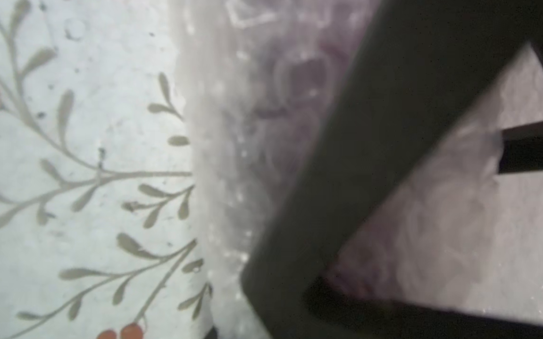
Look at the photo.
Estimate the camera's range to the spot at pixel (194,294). Its depth is about 0.11 m.
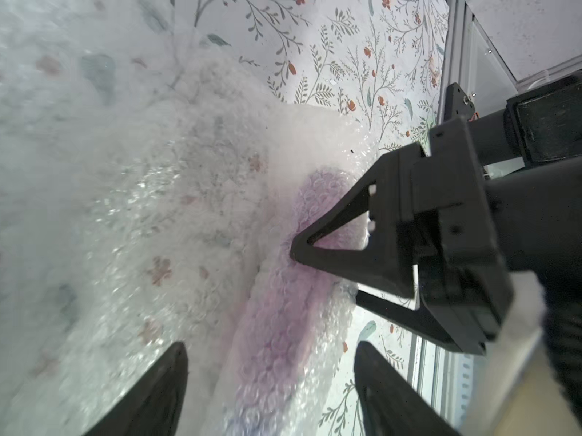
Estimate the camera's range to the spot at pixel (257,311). Its depth is about 0.16 m.
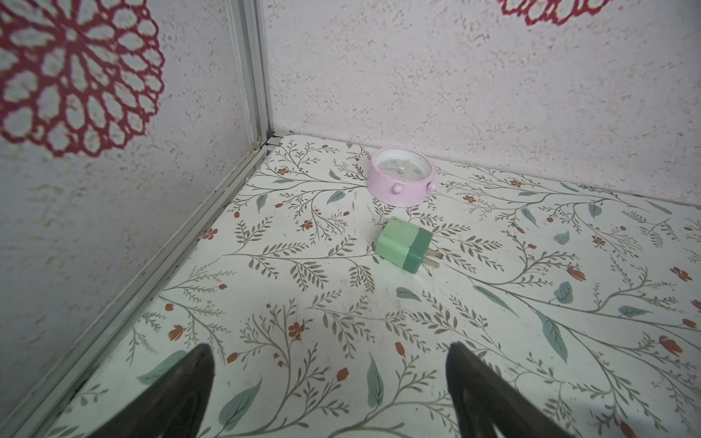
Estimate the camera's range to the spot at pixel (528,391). Its depth is about 0.17 m.
